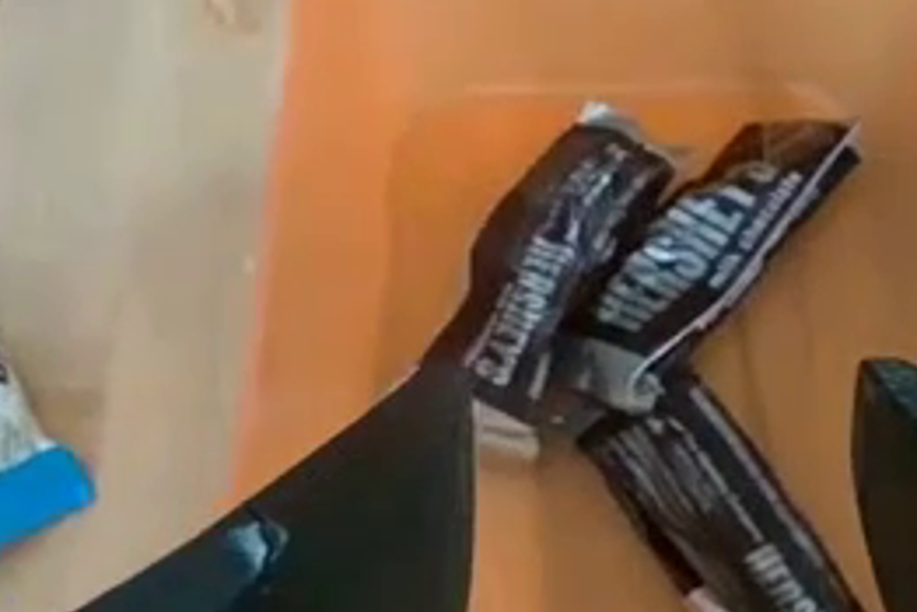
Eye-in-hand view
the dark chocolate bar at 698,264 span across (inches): 1.0
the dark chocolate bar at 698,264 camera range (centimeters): 23.3
